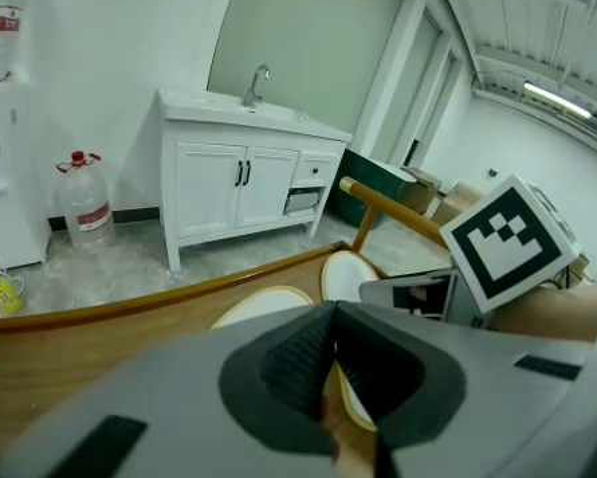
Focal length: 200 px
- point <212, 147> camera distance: 0.73 m
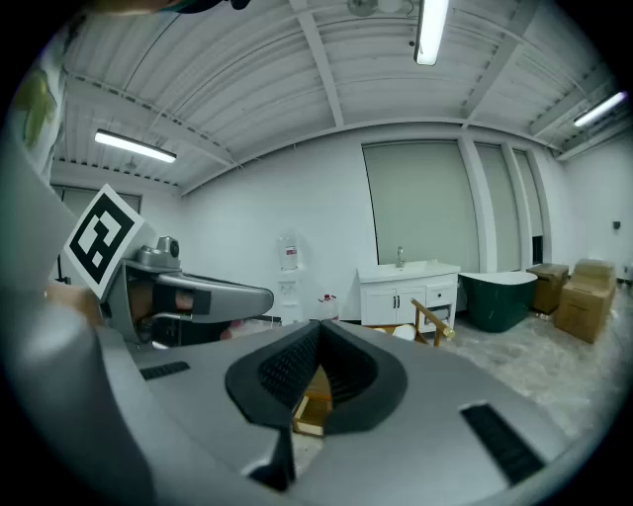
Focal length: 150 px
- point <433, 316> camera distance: 0.48 m
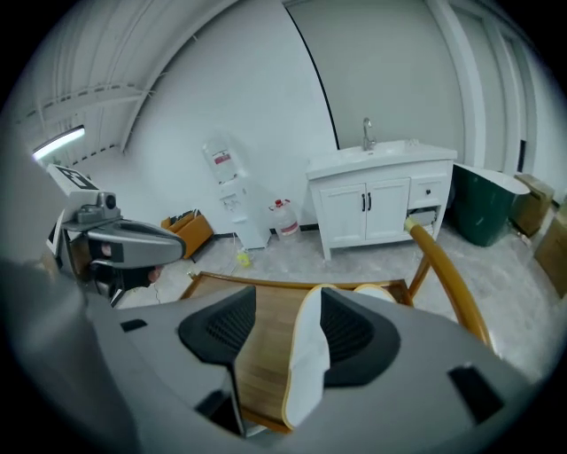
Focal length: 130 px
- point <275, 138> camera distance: 1.13 m
